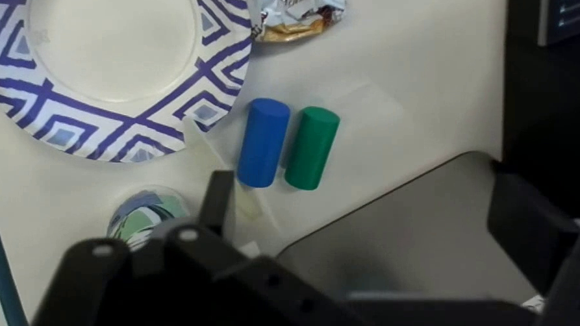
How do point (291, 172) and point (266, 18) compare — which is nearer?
point (266, 18)

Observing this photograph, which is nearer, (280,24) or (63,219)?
(280,24)

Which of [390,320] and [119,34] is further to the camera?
[119,34]

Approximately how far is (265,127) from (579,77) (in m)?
0.221

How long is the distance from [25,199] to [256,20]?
0.208 meters

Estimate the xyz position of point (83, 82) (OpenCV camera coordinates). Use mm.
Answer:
(-133, -52, 300)

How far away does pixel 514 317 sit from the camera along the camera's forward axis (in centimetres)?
9.4

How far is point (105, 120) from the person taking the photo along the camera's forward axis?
0.996 feet

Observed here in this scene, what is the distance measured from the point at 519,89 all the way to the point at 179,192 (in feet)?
0.965

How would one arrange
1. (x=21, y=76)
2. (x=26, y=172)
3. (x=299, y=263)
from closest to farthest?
(x=21, y=76), (x=26, y=172), (x=299, y=263)

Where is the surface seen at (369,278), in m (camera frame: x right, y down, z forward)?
(0.064, 0.094, 0.396)

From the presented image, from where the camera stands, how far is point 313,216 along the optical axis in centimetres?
43.9

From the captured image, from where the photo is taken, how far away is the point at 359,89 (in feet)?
1.238

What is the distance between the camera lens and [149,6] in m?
0.288

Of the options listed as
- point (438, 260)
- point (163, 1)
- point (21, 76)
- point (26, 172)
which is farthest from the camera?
point (438, 260)

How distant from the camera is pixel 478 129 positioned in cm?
44.8

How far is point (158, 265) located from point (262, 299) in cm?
3.6

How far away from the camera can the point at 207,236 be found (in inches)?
4.57

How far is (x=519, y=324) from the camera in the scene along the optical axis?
9.2 centimetres

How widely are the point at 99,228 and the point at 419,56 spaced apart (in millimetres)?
286

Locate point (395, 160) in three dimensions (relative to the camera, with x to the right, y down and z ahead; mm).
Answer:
(95, -2, 434)

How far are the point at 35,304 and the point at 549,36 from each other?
1.493ft

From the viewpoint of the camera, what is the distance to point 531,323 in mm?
86
